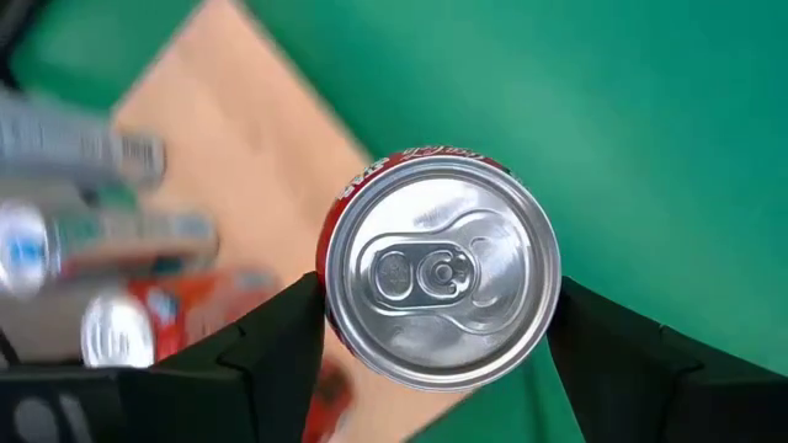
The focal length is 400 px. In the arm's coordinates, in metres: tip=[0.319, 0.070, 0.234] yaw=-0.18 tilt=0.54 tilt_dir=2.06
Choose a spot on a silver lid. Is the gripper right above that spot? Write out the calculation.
Silver lid: pixel (440, 273)
Spot straight below the gripper: (434, 291)
Gap right in the image ≈ 0.006 m
Gap up in the image ≈ 0.006 m
Image right, in the arm's axes = (cos(yaw), sin(yaw)) = (cos(-0.18), sin(-0.18)) = (0.984, -0.179)
Image up, in the arm's axes = (-sin(yaw), cos(yaw)) = (0.179, 0.984)
Move = gap right × image right + gap up × image up = 0.006 × (0.984, -0.179) + 0.006 × (0.179, 0.984) = (0.007, 0.005) m
New position = tip + move = (0.319, 0.070) + (0.007, 0.005) = (0.326, 0.075) m
Length of the move = √(0.007² + 0.005²) = 0.009 m
Lined up (within 0.02 m)? 0.009 < 0.02, so yes
